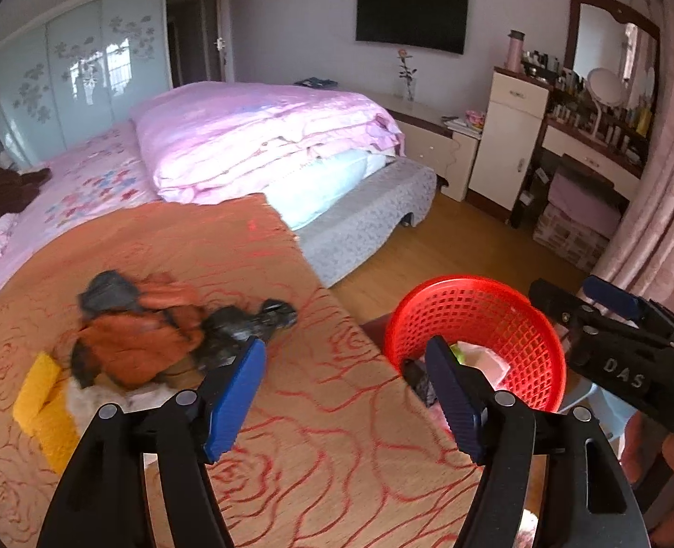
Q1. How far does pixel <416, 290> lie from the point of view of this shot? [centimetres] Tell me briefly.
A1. 30.6 centimetres.

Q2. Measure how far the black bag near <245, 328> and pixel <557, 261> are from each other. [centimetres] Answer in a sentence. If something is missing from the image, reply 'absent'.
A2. My estimate is 152.8 centimetres.

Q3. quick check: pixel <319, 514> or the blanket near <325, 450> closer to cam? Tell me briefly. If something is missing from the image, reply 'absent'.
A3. Closer: pixel <319, 514>

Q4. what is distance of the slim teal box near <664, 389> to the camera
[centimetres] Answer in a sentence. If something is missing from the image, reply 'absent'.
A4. absent

